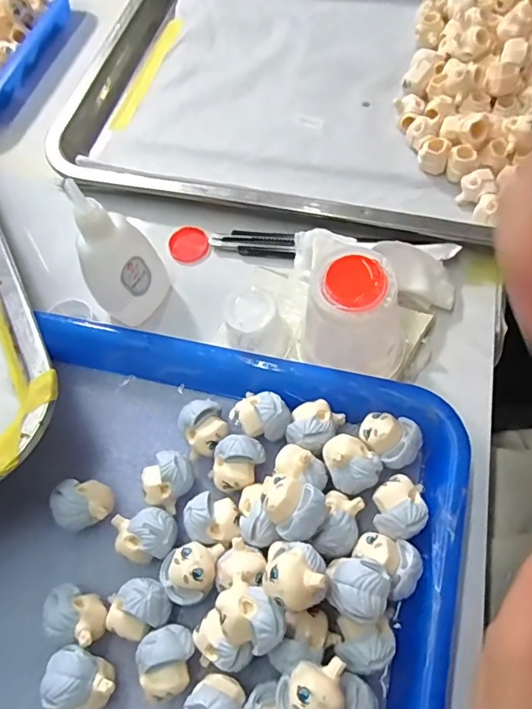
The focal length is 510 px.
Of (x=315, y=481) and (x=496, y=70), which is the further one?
(x=496, y=70)

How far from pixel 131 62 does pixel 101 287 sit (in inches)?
9.35

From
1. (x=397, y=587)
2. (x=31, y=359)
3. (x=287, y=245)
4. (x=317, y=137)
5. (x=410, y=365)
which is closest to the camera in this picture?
(x=397, y=587)

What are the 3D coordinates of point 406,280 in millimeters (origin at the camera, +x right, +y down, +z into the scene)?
(78, -42, 287)

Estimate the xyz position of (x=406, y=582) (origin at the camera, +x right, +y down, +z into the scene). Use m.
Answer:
(0.058, 0.094, 0.211)

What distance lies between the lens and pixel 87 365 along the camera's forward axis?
29.4 cm

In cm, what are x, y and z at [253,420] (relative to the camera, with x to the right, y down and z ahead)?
(-0.6, 3.3, 25.2)

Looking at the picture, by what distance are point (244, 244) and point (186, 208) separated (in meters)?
0.054

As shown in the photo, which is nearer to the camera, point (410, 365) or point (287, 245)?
point (410, 365)

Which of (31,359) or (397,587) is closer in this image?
(397,587)

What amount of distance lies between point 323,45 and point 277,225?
177 millimetres

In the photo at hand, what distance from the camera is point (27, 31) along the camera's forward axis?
42.7cm

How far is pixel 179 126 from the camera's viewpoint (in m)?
0.383

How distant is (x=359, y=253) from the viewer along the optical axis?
0.235 m

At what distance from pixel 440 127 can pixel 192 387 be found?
23.3cm

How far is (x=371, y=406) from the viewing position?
9.98 inches

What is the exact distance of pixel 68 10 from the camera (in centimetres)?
45.0

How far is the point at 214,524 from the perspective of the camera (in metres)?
0.231

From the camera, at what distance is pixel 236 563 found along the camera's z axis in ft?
0.707

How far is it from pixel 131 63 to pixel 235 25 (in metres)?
0.092

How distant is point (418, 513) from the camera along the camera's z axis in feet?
0.725

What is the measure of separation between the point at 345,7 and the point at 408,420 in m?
0.364

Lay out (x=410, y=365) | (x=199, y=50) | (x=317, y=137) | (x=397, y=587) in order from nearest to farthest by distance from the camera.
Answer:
(x=397, y=587), (x=410, y=365), (x=317, y=137), (x=199, y=50)
